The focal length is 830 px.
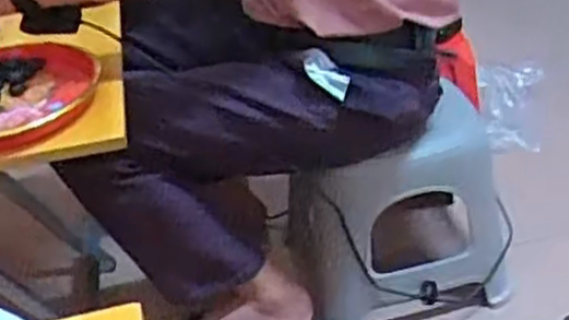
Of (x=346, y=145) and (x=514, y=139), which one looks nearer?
(x=346, y=145)

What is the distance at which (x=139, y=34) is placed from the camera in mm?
1243

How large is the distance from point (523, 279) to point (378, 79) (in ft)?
1.499

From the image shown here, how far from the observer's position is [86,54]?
0.996m

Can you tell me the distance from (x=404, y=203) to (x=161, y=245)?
353 millimetres

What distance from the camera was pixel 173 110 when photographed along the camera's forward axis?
103.3 centimetres

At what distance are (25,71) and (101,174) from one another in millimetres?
162

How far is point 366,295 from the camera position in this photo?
1.259 metres

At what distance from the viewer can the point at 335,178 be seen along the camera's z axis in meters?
1.150

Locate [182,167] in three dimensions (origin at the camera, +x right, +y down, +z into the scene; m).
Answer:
(-0.132, 0.010, 1.074)

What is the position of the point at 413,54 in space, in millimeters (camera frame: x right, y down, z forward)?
(170, -140, 1094)

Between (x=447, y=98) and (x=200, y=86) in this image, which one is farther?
(x=447, y=98)

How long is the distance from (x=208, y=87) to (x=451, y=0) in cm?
34.2

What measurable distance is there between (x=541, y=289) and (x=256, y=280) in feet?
1.522

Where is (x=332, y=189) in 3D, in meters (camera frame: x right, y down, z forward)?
(0.067, 0.041, 1.155)

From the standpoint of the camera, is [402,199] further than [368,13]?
Yes

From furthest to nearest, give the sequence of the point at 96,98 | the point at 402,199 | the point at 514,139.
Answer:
1. the point at 514,139
2. the point at 402,199
3. the point at 96,98

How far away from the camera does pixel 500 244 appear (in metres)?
1.331

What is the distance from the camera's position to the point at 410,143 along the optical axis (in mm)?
1167

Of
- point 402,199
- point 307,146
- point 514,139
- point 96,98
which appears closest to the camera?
point 96,98

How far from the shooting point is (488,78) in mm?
1767

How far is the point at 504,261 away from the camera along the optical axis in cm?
130.0

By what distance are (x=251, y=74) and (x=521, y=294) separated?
1.950 feet
